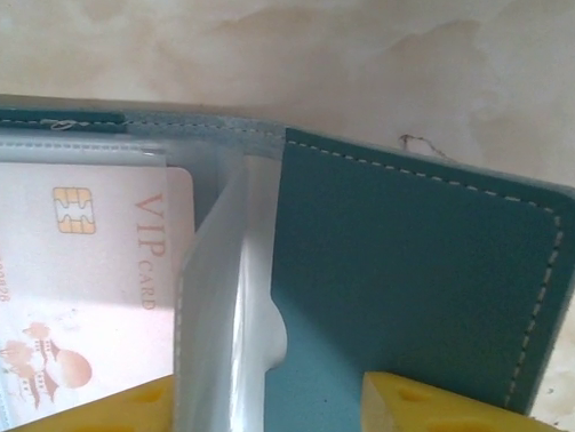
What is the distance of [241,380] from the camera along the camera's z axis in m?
0.125

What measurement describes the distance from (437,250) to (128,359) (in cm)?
8.4

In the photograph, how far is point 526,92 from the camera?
107 millimetres

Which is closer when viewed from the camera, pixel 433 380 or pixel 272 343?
pixel 433 380

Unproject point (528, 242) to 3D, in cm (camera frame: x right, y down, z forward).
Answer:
(3.7, 0.4, 7.0)

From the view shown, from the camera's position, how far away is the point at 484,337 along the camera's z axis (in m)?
0.077

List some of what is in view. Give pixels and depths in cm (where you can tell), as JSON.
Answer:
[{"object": "pinkish-white VIP credit card", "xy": [72, 277], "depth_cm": 10.8}, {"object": "raised clear sleeve", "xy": [212, 322]}]

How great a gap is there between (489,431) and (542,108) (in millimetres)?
77

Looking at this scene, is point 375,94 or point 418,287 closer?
point 418,287

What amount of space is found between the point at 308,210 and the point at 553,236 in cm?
4.6

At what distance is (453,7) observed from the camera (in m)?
0.100

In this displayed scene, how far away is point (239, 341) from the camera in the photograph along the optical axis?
12.1 cm

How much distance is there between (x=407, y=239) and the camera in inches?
3.25

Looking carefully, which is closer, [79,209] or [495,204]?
[495,204]

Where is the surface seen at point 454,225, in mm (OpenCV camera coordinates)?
(28, 2, 77)

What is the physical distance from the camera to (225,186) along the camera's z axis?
4.01 inches

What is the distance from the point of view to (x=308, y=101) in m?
0.107

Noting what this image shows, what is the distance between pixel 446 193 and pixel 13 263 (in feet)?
0.325
